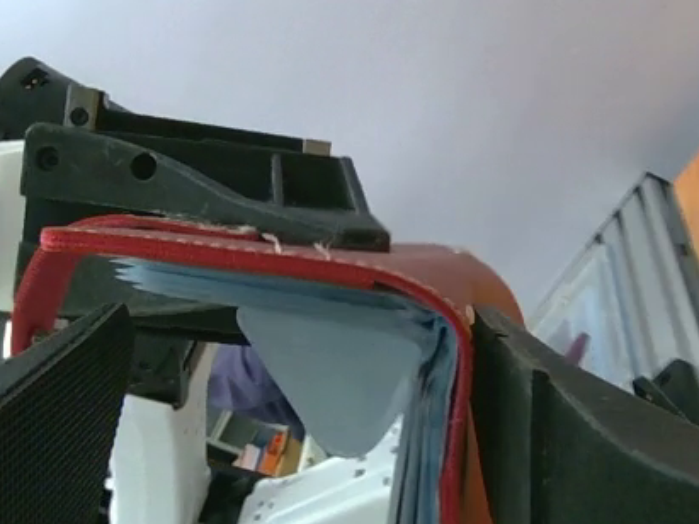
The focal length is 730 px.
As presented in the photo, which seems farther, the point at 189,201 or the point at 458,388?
the point at 189,201

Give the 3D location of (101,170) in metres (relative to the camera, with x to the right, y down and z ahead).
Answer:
(-0.073, -0.027, 0.211)

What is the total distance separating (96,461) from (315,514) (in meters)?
0.355

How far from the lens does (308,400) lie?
169 mm

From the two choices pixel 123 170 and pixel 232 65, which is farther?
pixel 232 65

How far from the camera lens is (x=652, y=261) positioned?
57.2cm

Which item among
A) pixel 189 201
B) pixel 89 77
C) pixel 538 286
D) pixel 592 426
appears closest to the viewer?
pixel 592 426

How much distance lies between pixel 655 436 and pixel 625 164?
1.932 feet

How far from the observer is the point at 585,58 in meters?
0.577

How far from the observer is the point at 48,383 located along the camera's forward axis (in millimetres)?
104

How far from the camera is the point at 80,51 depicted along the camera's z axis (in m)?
0.647

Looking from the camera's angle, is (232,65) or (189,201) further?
(232,65)

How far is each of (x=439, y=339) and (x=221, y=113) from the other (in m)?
0.559

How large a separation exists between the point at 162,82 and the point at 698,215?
457 mm

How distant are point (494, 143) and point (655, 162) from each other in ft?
0.442

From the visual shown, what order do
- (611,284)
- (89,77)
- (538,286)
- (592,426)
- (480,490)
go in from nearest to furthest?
1. (592,426)
2. (480,490)
3. (611,284)
4. (89,77)
5. (538,286)

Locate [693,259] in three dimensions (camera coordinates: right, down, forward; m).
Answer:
(0.243, -0.002, 0.523)

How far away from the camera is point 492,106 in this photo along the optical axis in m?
0.616

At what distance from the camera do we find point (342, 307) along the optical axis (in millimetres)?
144

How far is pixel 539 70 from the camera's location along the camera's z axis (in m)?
0.589

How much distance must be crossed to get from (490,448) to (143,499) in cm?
38.7

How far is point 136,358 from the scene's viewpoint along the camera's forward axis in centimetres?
34.1

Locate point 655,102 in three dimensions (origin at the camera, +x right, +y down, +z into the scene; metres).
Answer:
(0.246, -0.128, 0.588)
